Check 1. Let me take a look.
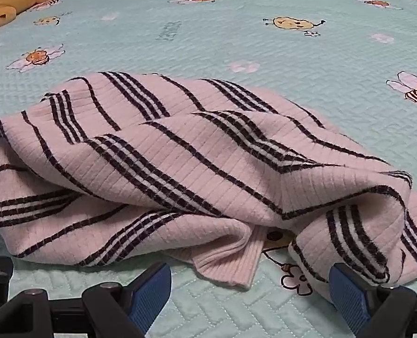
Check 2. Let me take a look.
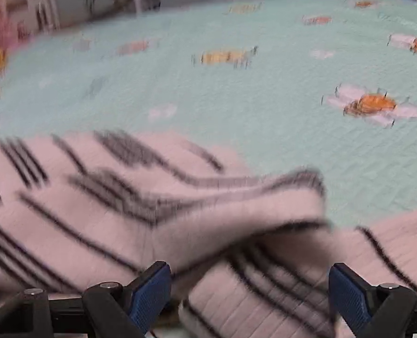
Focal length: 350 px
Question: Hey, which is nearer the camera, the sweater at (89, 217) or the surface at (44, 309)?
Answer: The surface at (44, 309) is closest.

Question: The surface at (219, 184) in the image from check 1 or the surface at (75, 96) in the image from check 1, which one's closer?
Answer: Going with the surface at (219, 184) in the image from check 1.

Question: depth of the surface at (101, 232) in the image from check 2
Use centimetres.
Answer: It's roughly 23.7 cm from the lens.

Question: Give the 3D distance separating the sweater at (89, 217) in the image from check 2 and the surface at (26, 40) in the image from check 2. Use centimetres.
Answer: Looks like 188.9 cm.

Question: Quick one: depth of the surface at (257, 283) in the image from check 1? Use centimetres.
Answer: The depth is 26.7 cm.

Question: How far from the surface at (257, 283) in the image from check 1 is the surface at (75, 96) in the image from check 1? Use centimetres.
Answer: 27.0 cm or so.

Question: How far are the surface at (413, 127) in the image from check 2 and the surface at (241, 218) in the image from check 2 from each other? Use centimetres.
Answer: Around 32.2 cm, point to point.

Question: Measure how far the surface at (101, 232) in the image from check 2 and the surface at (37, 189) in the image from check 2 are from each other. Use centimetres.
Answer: Somewhere around 6.8 cm.

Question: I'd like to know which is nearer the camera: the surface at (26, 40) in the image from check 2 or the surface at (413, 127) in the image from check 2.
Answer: Going with the surface at (413, 127) in the image from check 2.

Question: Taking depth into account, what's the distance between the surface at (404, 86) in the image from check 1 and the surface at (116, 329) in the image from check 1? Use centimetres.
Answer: About 56.9 cm, straight-line.

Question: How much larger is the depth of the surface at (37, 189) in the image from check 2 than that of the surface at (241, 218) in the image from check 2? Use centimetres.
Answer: Around 8.1 cm, I think.

